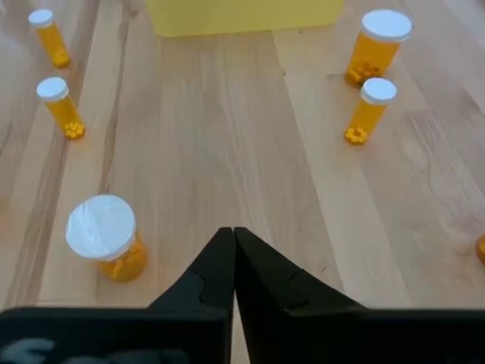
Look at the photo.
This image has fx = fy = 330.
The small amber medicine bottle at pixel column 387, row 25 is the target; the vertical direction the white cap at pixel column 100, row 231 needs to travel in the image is up.
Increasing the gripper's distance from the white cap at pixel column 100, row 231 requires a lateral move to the right.
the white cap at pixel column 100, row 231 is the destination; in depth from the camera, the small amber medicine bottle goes closer
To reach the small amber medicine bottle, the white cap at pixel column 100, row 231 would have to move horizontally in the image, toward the right.
